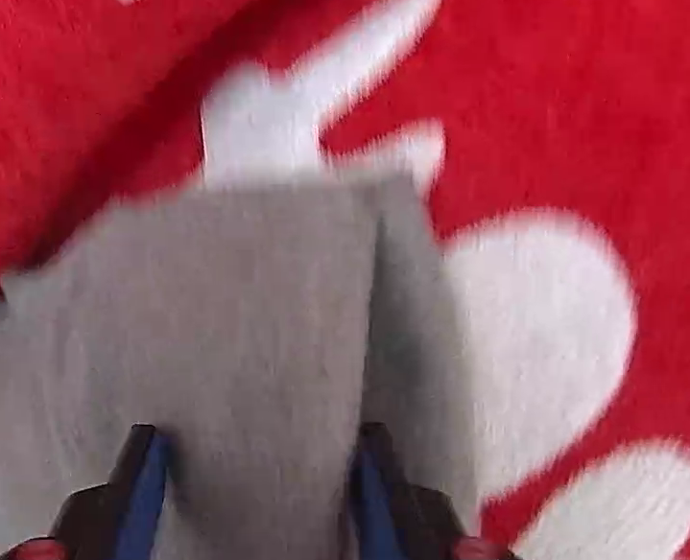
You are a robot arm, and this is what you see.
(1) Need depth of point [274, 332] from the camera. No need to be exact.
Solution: approximately 0.14 m
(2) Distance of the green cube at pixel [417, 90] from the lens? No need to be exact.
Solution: There isn't a green cube in this view.
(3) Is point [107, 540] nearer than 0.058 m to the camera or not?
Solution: no
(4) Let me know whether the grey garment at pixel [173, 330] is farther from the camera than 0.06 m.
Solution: yes
